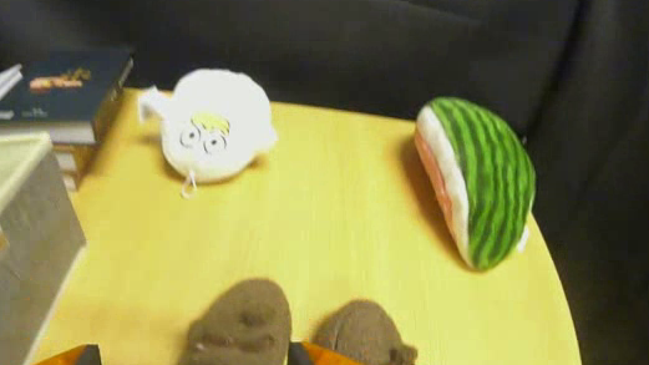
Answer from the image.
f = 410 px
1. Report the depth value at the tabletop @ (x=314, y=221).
19.9 in
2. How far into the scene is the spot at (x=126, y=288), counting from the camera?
14.6 in
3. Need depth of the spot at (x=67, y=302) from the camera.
13.2 in
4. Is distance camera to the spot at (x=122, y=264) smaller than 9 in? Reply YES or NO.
NO
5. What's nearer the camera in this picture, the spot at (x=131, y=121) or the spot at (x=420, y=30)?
the spot at (x=131, y=121)
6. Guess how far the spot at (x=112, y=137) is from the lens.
22.4 in
